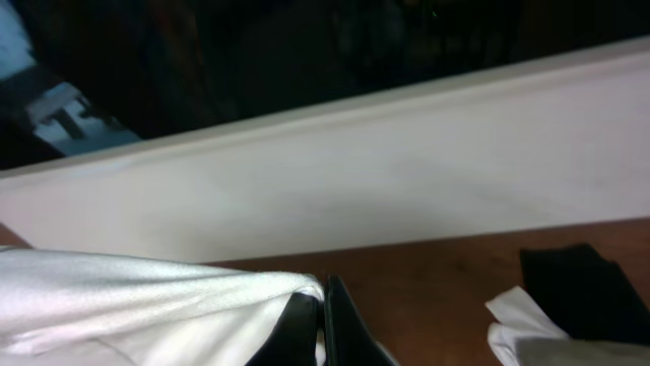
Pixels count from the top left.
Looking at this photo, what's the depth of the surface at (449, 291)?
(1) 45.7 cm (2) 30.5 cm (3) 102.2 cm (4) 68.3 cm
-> (4) 68.3 cm
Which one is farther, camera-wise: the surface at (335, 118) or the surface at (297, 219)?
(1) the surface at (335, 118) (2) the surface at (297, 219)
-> (2) the surface at (297, 219)
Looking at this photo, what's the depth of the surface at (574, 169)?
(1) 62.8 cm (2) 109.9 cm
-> (1) 62.8 cm
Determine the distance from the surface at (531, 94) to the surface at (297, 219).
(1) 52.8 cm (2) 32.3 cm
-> (1) 52.8 cm
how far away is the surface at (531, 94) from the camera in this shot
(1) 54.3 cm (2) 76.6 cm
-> (1) 54.3 cm
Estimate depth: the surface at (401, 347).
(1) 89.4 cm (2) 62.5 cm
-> (2) 62.5 cm
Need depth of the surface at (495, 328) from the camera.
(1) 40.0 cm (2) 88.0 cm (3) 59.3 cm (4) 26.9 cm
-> (3) 59.3 cm
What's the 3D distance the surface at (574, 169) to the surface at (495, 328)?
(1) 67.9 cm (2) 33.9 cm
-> (2) 33.9 cm
